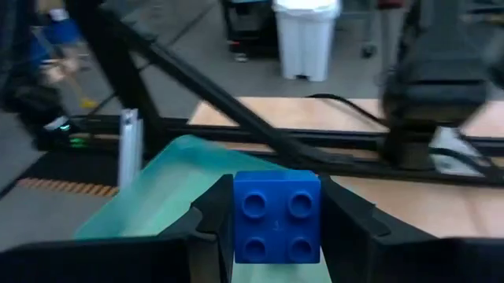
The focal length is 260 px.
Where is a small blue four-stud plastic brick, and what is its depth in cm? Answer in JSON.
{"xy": [276, 216], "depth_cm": 9.3}
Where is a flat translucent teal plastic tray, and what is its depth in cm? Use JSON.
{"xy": [150, 197], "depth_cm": 34.6}
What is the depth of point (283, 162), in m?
0.355
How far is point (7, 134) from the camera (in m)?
1.749
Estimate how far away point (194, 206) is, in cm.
7.5
